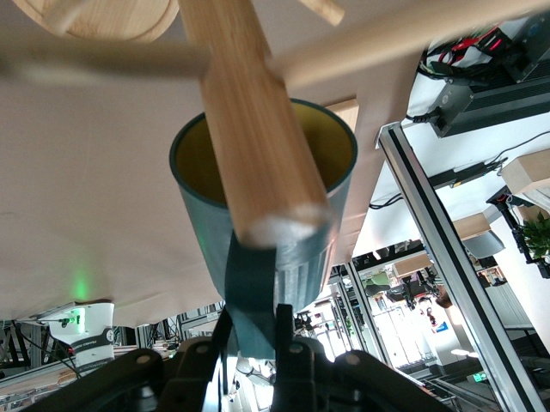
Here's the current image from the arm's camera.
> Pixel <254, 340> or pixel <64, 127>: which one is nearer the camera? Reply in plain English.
Comparing pixel <254, 340> with pixel <64, 127>, the nearer to the camera is pixel <254, 340>.
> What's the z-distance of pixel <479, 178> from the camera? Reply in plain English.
Relative to the camera, pixel <479, 178> sits at a depth of 44.9 in.
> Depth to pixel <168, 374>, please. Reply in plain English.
From where the picture was taken, pixel <168, 374> is about 4.4 in away.
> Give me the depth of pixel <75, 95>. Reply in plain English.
Seen from the camera, pixel <75, 95> lies at a depth of 14.6 in.
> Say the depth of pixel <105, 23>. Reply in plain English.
Along the camera's viewing axis, pixel <105, 23> is 11.8 in out.
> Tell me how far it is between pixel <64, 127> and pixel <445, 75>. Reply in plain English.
The direct distance between pixel <64, 127> and pixel <445, 75> works out to 21.0 in.
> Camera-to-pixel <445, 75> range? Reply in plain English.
The camera sees pixel <445, 75> at a depth of 19.6 in.
